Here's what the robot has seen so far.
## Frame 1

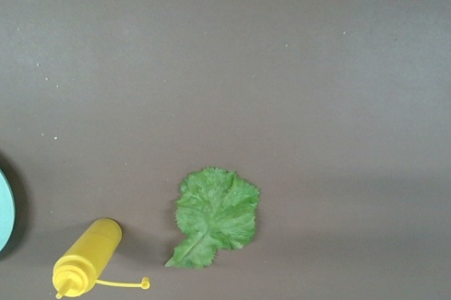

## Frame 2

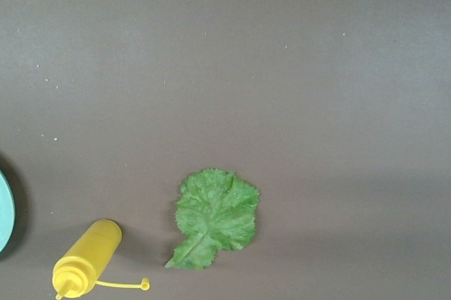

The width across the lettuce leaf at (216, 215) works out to 4 inches.
